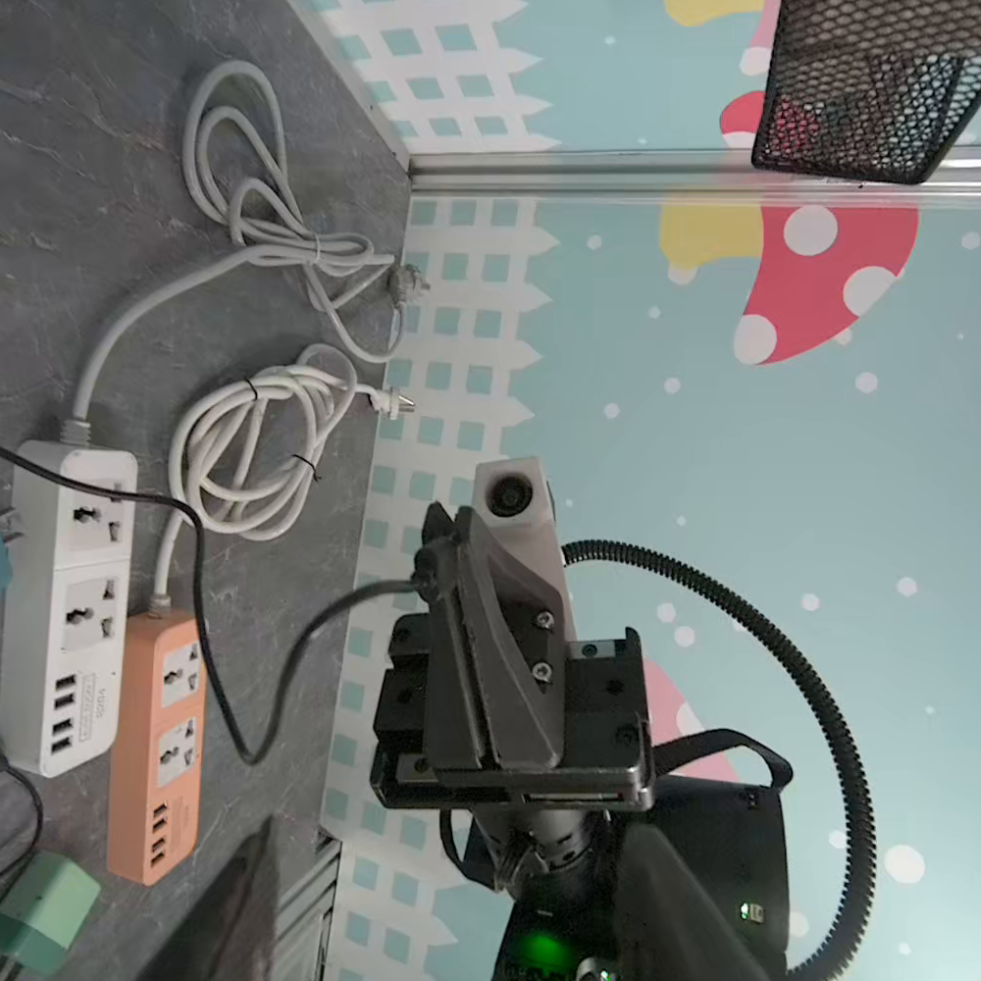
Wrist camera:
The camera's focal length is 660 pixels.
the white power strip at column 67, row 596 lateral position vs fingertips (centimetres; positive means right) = -18.9
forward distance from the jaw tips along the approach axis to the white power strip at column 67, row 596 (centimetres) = 21.2
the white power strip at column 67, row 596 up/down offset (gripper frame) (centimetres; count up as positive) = -9.9
